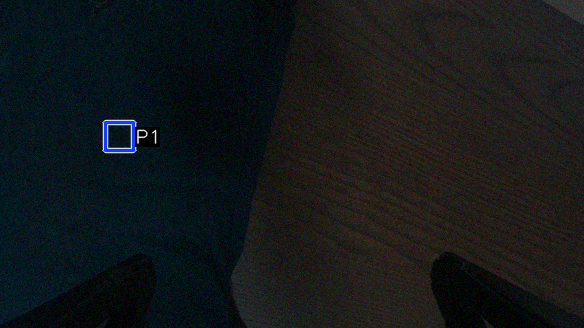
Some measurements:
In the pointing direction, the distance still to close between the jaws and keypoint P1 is 0.10m.
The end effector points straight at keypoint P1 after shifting 0.11m to the left and 0.01m up.
